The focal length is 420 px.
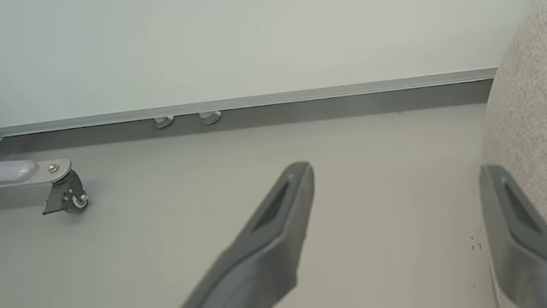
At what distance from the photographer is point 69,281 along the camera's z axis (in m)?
0.641

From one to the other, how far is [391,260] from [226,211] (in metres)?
0.254

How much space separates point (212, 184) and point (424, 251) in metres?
0.343

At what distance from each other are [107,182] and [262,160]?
0.879ft

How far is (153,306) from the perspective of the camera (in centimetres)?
56.1

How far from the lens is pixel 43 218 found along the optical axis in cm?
76.0

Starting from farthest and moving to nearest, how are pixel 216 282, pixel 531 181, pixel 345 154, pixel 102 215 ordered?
pixel 102 215 → pixel 345 154 → pixel 531 181 → pixel 216 282

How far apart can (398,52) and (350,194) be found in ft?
0.694

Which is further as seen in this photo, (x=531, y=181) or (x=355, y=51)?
(x=355, y=51)

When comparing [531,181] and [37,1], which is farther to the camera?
[37,1]

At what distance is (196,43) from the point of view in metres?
0.629

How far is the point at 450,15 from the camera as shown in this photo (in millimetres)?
507

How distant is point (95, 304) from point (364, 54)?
47.8cm

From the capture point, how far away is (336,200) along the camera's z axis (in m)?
0.574

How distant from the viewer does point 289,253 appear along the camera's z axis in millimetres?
89

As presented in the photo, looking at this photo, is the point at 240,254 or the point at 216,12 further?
the point at 216,12

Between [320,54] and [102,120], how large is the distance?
40.0 centimetres

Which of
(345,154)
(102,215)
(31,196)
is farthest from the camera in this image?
(31,196)

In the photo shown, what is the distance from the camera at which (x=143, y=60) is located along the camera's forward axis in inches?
26.40

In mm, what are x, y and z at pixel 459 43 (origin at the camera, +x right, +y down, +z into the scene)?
(252, -152, 532)

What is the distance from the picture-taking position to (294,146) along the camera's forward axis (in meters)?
0.679

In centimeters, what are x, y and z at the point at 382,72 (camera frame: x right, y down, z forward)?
(15.7, -12.0, 59.3)

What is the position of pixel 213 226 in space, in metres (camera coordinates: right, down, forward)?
(-0.078, 0.100, 0.619)
